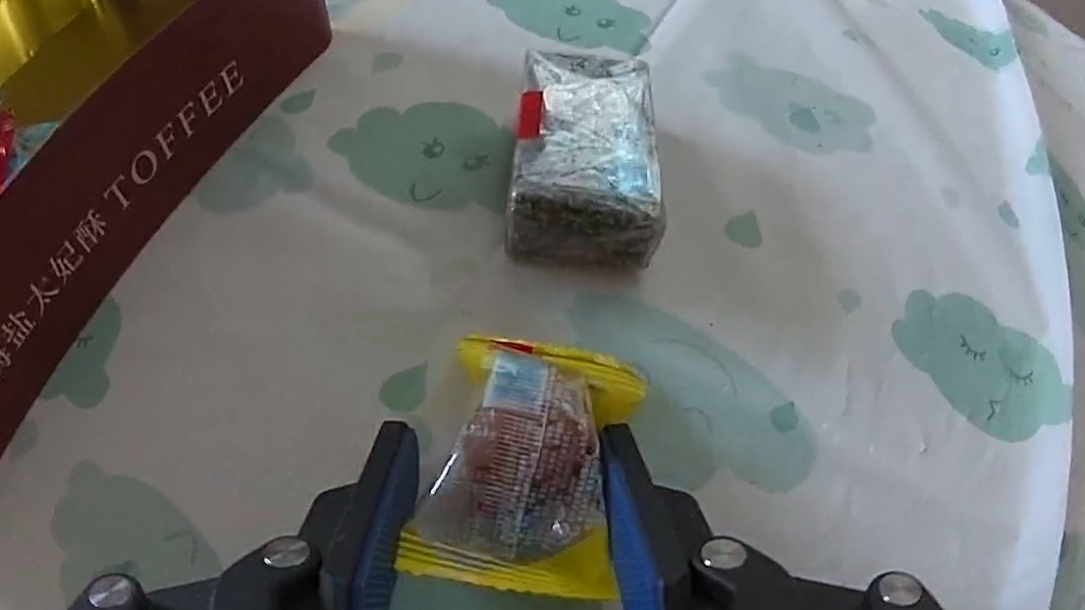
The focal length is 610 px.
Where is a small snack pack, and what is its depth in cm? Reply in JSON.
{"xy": [587, 168], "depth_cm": 14.0}
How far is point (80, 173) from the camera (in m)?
0.129
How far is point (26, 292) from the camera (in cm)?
12.2
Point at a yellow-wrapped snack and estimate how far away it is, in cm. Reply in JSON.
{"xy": [511, 518], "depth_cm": 10.3}
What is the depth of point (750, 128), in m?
0.186
